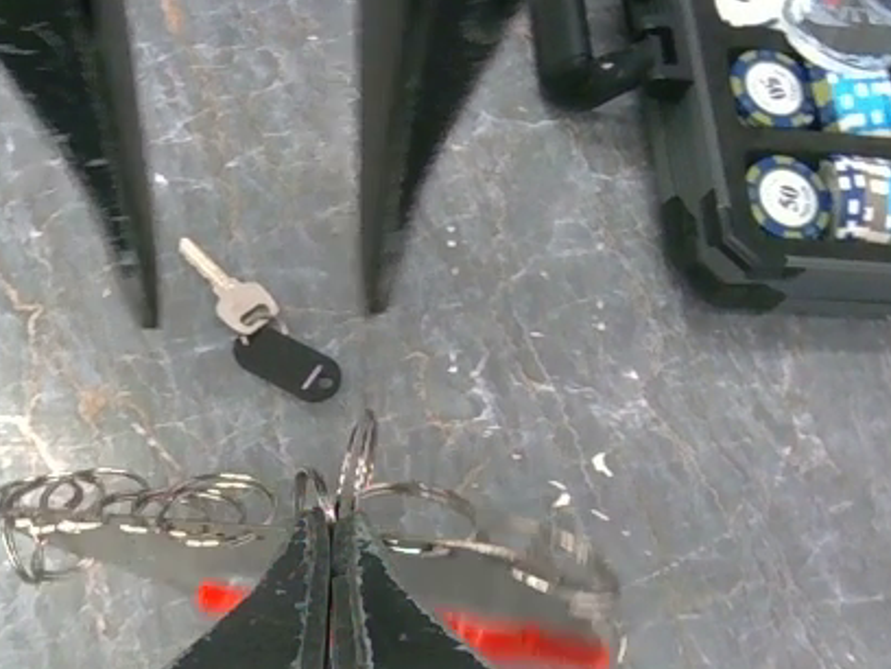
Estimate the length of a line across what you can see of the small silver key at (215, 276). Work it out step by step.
Real size ≈ 5.2 cm
Opposite edges: (180, 241), (265, 326)
Size in pixels = √((265 − 180)² + (326 − 241)²) = 120 px
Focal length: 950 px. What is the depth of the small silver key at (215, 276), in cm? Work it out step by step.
Depth = focal length × real size ÷ size in pixels = 950 × 5.2 ÷ 120 = 41.2 cm
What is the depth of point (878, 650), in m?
0.405
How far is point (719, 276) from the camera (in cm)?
40.1
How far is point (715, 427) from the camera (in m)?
0.423
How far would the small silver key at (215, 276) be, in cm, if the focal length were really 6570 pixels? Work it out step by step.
Depth = focal length × real size ÷ size in pixels = 6570 × 5.2 ÷ 120 = 284.7 cm
